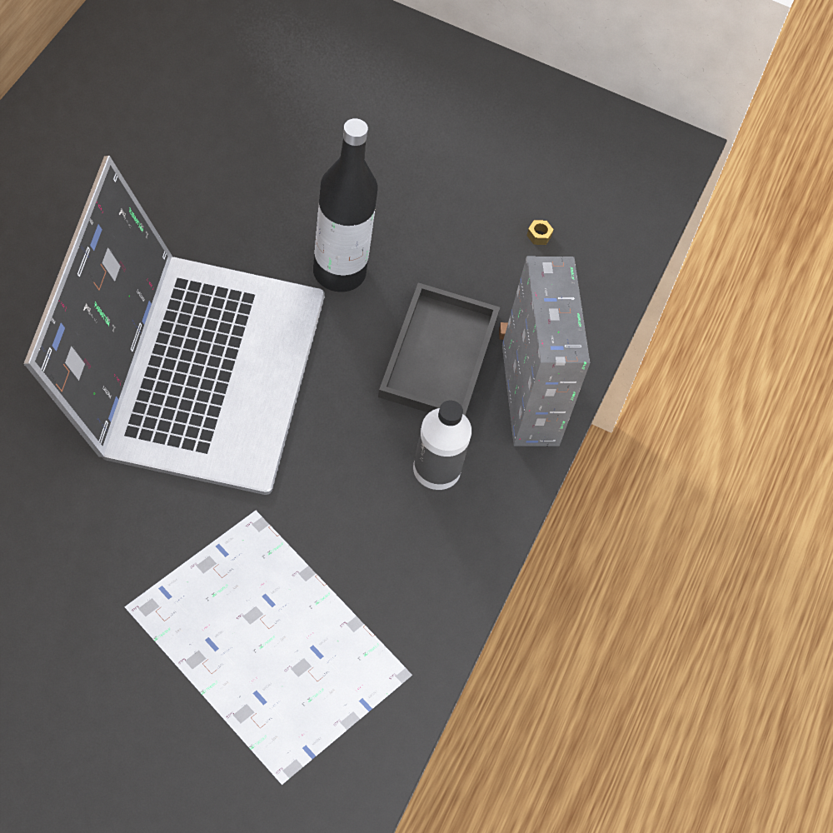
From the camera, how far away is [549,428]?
2.09 meters

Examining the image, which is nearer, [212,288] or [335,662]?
[335,662]

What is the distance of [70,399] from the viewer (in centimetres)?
195.7

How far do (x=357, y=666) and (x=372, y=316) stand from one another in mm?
525

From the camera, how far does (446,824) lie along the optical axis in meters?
2.75

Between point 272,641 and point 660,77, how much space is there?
1.08 meters

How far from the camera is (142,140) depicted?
2.33m

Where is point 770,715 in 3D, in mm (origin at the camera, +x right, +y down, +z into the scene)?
(657, 554, 2922)

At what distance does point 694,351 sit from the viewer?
333.6 centimetres

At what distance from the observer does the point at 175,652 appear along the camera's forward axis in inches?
75.42

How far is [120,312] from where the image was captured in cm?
207.3

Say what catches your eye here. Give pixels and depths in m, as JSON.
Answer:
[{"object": "laptop", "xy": [171, 350], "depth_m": 2.126}, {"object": "bottle", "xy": [346, 215], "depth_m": 2.077}]

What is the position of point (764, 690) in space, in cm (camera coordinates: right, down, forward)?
(65.0, 51.3, 294.6)

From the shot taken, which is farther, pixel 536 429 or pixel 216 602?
pixel 536 429

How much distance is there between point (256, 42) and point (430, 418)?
78.9 cm

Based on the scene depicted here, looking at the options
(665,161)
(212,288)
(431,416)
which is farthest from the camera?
(665,161)

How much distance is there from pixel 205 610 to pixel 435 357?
48.8 cm

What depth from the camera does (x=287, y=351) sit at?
84.50 inches
